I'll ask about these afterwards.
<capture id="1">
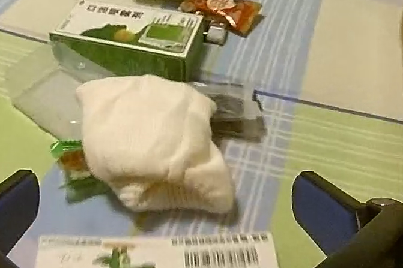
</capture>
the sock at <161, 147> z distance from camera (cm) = 24.2
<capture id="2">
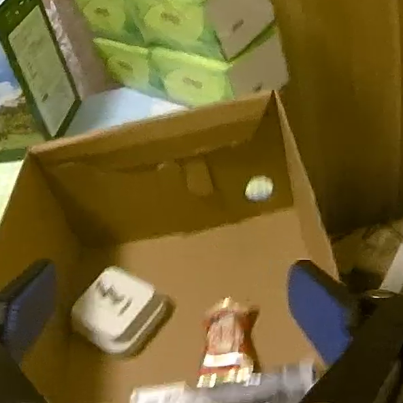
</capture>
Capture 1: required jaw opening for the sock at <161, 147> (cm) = 7.4
